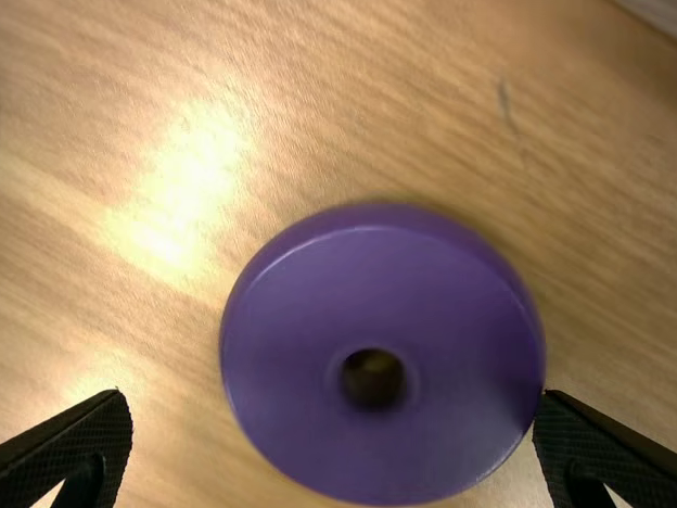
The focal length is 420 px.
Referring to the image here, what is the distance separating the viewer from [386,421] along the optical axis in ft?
0.329

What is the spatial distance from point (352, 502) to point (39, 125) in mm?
128

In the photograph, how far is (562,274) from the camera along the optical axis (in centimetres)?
10.4

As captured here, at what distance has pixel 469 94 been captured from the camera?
9.6 cm

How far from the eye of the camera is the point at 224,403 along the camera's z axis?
0.125 metres

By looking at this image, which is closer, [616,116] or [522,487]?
[616,116]

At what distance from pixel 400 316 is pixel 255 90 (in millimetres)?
63

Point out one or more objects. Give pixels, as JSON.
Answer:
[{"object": "purple ring", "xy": [306, 398]}]

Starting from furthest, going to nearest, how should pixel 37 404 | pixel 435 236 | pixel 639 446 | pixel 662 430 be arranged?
pixel 37 404
pixel 662 430
pixel 435 236
pixel 639 446

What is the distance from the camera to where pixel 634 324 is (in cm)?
10.6

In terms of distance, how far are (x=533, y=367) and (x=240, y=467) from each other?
9.4cm

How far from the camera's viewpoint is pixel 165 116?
0.104 m

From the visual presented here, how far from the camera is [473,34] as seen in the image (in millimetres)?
92

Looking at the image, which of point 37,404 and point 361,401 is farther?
point 37,404

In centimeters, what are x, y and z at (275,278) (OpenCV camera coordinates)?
(-1.4, 0.5, 9.3)

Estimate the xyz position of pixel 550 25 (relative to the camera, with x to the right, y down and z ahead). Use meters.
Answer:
(0.045, -0.049, 0.090)

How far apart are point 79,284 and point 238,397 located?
0.059 meters

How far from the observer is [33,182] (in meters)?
0.113
